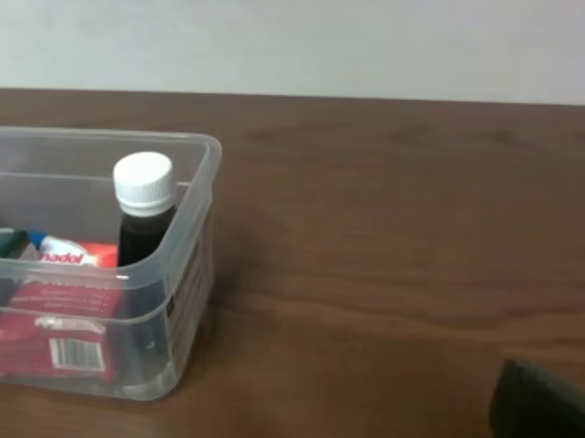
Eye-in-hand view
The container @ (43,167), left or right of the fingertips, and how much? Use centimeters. left: 12.5
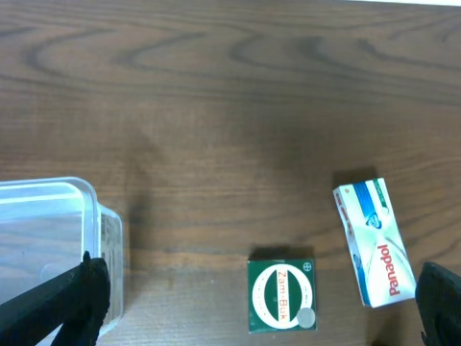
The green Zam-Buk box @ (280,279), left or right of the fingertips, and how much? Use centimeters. right: 1.6
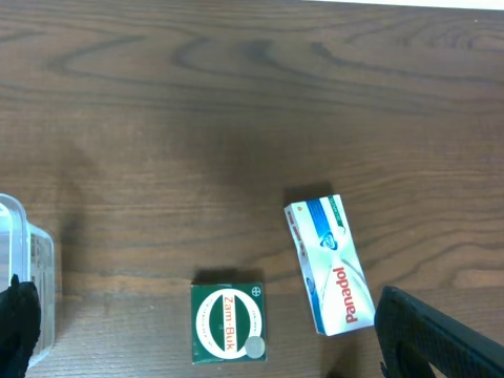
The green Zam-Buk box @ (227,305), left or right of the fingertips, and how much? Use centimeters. right: 1.6
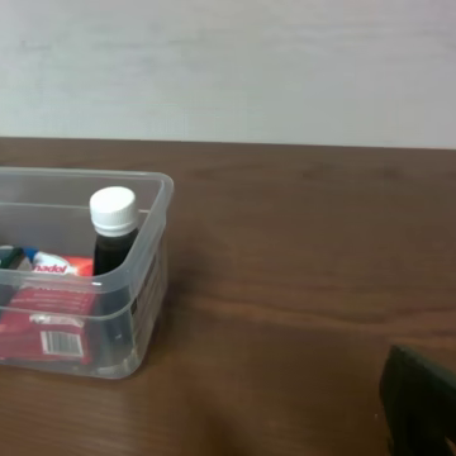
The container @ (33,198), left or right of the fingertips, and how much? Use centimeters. left: 12.5
